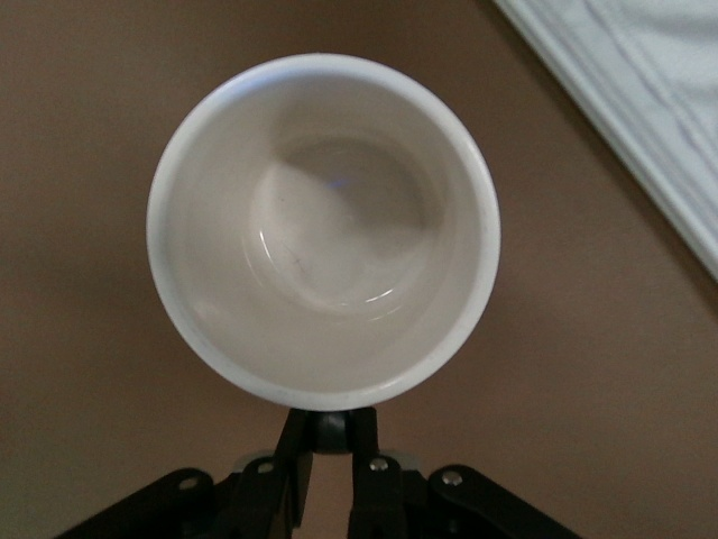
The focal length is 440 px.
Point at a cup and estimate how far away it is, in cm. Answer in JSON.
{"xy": [322, 210], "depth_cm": 19.4}
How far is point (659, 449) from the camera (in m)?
0.24
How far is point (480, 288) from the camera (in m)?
0.13
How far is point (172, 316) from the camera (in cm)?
12.9
